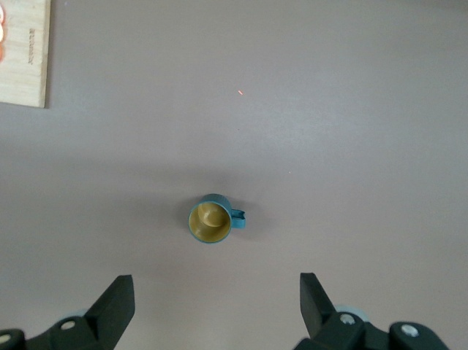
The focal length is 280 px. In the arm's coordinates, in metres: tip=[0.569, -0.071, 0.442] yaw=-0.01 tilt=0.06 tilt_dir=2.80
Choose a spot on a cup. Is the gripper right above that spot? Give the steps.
Cup: at (211, 219)
Where the gripper would land: (241, 183)
Error right in the picture ≈ -0.062 m
Error up in the picture ≈ -0.071 m
Picture right, in the arm's axes = (cos(yaw), sin(yaw)) = (cos(-0.01), sin(-0.01)) = (1.000, -0.010)
Picture up, in the arm's axes = (-sin(yaw), cos(yaw)) = (0.010, 1.000)
Move = error right × picture right + error up × picture up = -0.062 × (1.000, -0.010) + (-0.071) × (0.010, 1.000) = (-0.063, -0.070) m
New position = tip + move = (0.569, -0.071) + (-0.063, -0.070) = (0.506, -0.141) m
Length of the move = √((-0.063)² + (-0.070)²) = 0.094 m
Lined up (within 0.02 m)? 0.094 ≥ 0.02, so no
